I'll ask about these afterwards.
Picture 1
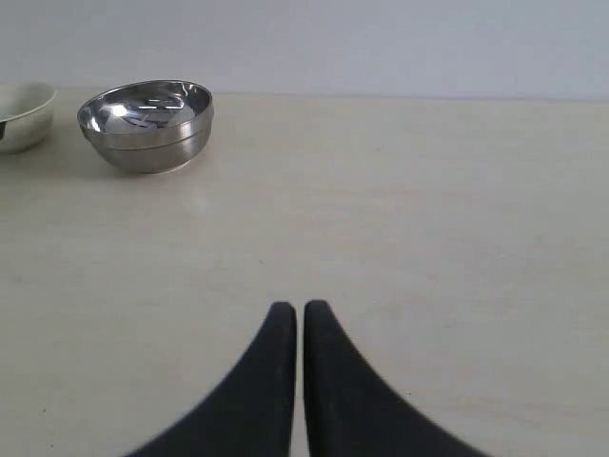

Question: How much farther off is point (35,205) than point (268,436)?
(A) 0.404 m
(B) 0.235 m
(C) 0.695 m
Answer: A

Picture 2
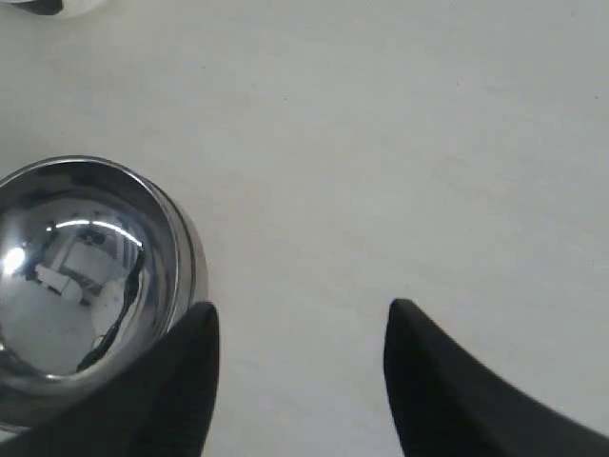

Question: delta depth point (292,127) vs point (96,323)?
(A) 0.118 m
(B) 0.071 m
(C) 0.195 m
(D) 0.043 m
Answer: B

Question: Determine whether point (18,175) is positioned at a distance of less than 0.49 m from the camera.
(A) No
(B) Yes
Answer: B

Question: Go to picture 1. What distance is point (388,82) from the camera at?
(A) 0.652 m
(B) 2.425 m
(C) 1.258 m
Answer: A

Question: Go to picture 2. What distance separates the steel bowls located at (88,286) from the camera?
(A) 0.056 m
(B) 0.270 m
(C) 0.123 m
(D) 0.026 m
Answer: B

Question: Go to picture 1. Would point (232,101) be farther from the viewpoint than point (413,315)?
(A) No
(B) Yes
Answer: B

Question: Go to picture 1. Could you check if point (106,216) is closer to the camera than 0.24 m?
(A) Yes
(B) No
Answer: B

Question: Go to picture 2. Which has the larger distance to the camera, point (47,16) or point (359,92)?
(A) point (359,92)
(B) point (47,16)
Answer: B

